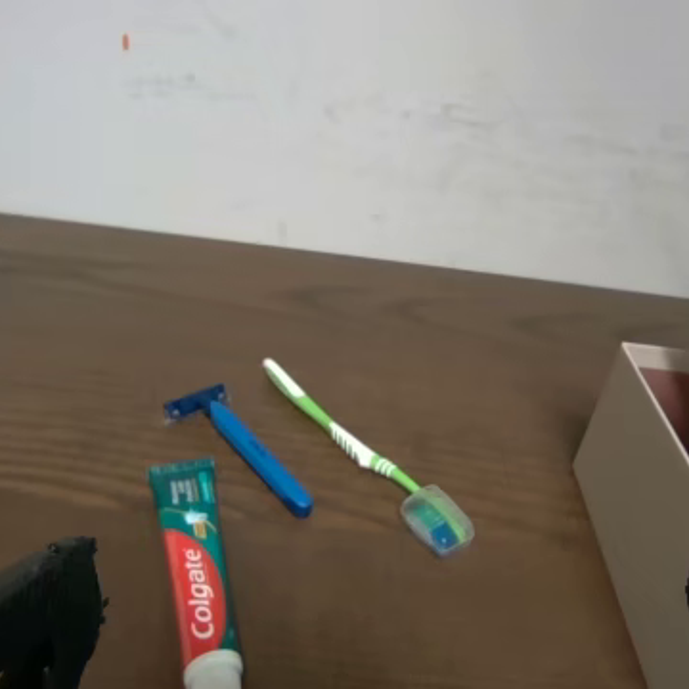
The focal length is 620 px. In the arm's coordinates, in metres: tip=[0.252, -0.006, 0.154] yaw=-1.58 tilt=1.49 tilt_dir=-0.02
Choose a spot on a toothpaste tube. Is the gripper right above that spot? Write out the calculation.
Toothpaste tube: pixel (180, 481)
Spot straight below the gripper: below the picture
Offset right in the picture ≈ -0.079 m
Offset up in the picture ≈ 0.174 m
Picture right, in the arm's axes = (cos(yaw), sin(yaw)) = (cos(-1.58), sin(-1.58)) = (-0.009, -1.000)
Picture up, in the arm's axes = (-sin(yaw), cos(yaw)) = (1.000, -0.009)
Move = offset right · picture right + offset up · picture up = -0.079 · (-0.009, -1.000) + 0.174 · (1.000, -0.009) = (0.175, 0.077) m
New position = tip + move = (0.252, -0.006) + (0.175, 0.077) = (0.427, 0.071) m
Length of the move = √(0.175² + 0.077²) = 0.191 m
Lined up (within 0.02 m)? 0.191 ≥ 0.02, so no
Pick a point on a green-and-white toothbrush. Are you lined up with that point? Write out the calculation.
Green-and-white toothbrush: pixel (431, 513)
Spot straight below the gripper: below the picture
Offset right in the picture ≈ 0.051 m
Offset up in the picture ≈ 0.167 m
Picture right, in the arm's axes = (cos(yaw), sin(yaw)) = (cos(-1.58), sin(-1.58)) = (-0.009, -1.000)
Picture up, in the arm's axes = (-sin(yaw), cos(yaw)) = (1.000, -0.009)
Move = offset right · picture right + offset up · picture up = 0.051 · (-0.009, -1.000) + 0.167 · (1.000, -0.009) = (0.167, -0.053) m
New position = tip + move = (0.252, -0.006) + (0.167, -0.053) = (0.419, -0.059) m
Length of the move = √(0.167² + (-0.053)²) = 0.175 m
Lined up (within 0.02 m)? 0.175 ≥ 0.02, so no
